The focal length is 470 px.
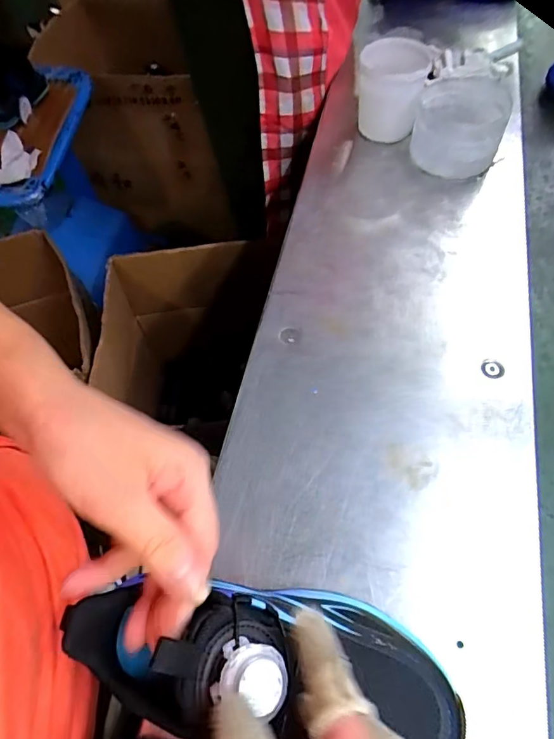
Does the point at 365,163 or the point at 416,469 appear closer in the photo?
the point at 416,469

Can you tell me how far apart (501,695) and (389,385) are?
21.9 cm

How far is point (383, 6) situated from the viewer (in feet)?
2.536

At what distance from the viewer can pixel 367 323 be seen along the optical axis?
1.392 feet

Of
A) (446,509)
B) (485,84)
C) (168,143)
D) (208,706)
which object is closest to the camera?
(208,706)

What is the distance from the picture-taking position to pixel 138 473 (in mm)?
210

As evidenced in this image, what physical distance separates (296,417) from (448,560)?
5.92 inches

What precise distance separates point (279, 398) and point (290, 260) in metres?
0.157

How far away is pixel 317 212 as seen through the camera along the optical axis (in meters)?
0.495

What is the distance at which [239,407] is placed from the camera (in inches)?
15.35

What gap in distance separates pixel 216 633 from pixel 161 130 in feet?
3.660

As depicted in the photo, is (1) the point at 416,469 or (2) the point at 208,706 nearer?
(2) the point at 208,706

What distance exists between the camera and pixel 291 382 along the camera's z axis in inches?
15.66

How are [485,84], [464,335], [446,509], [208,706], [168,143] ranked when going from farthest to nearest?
[168,143], [485,84], [464,335], [446,509], [208,706]

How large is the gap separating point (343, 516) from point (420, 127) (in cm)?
42.0

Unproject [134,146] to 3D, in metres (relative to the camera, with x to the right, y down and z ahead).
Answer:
(-0.349, -0.546, 1.144)

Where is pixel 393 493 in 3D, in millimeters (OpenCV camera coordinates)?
(86, 92, 346)

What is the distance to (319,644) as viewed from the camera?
0.202 meters

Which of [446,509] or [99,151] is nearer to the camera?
[446,509]

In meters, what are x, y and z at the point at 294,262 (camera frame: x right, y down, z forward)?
(0.017, -0.108, 0.470)

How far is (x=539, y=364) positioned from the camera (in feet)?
1.353

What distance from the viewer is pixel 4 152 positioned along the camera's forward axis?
0.818m

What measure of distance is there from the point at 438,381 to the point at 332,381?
0.288ft
